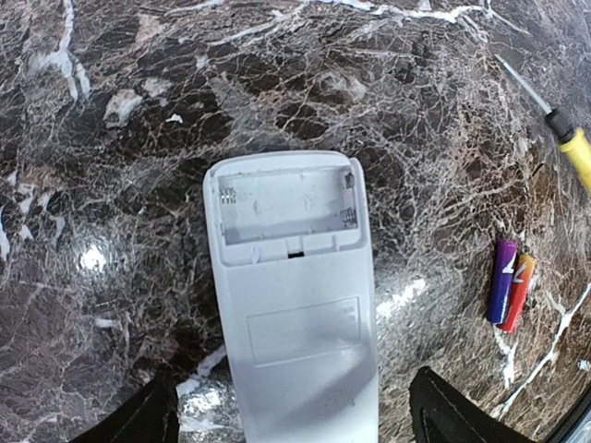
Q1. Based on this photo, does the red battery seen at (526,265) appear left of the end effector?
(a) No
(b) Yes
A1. a

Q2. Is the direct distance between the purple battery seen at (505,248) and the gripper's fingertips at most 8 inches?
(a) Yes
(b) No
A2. a

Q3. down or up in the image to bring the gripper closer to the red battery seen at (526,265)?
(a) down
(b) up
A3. b

